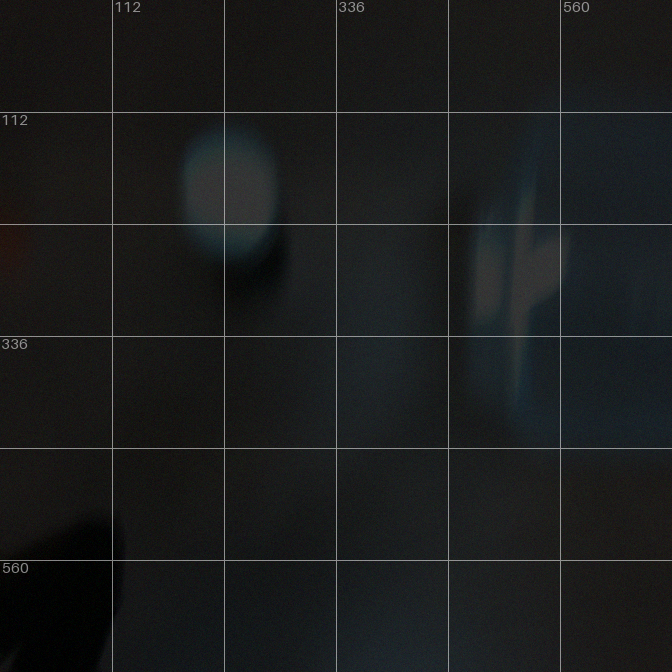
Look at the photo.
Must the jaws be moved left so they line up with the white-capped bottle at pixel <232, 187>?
yes

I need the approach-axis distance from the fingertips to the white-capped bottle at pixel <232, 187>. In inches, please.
about 4.6in

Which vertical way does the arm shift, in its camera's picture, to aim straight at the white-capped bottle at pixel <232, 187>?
up

